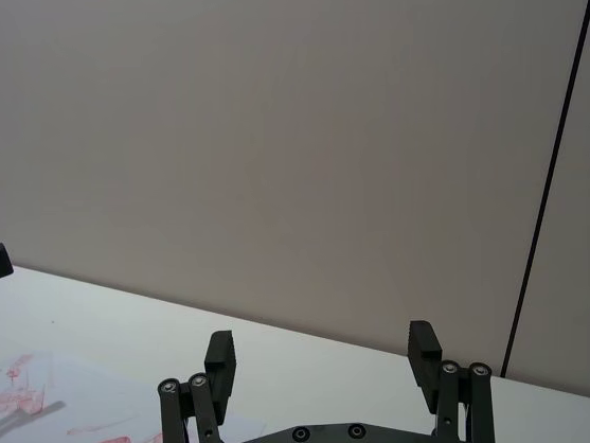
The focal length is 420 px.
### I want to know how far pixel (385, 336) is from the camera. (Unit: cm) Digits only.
44.7

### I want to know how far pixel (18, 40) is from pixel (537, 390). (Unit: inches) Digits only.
26.6

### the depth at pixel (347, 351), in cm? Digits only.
44.2

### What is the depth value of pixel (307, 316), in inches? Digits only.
18.7

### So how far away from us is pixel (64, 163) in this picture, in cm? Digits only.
53.7

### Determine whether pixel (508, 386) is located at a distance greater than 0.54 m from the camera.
No.

